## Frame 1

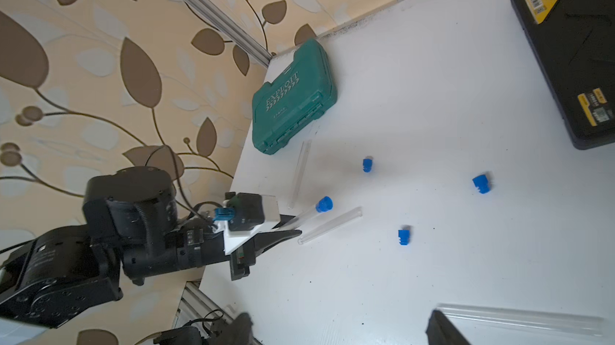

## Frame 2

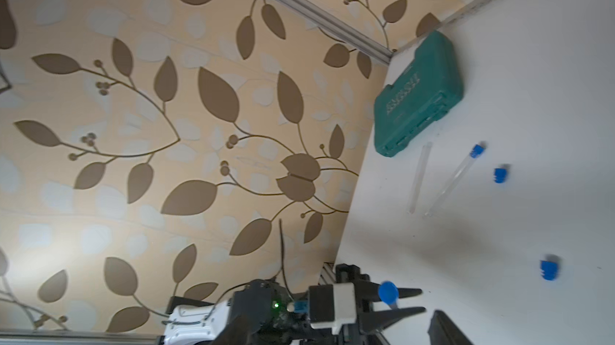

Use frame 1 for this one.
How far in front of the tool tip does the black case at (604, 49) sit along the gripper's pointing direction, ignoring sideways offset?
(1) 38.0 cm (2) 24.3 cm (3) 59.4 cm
(2) 24.3 cm
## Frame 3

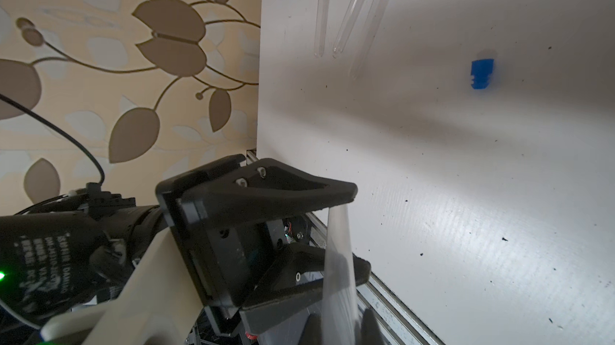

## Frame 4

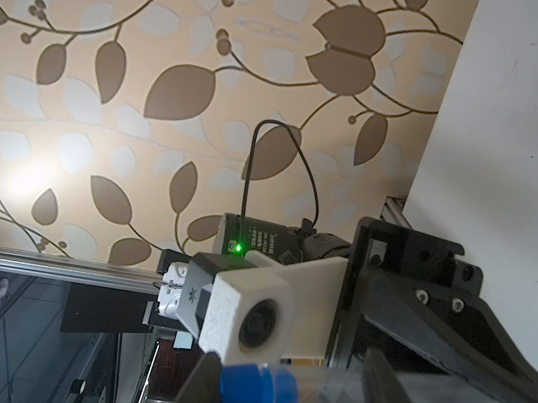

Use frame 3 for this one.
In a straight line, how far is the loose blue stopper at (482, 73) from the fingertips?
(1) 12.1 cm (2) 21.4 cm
(2) 21.4 cm
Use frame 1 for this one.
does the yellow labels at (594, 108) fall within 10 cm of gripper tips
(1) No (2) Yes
(1) No
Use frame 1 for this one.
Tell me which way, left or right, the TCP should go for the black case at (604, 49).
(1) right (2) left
(1) right
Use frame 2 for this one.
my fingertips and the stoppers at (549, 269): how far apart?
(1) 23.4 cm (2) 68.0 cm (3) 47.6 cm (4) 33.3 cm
(4) 33.3 cm
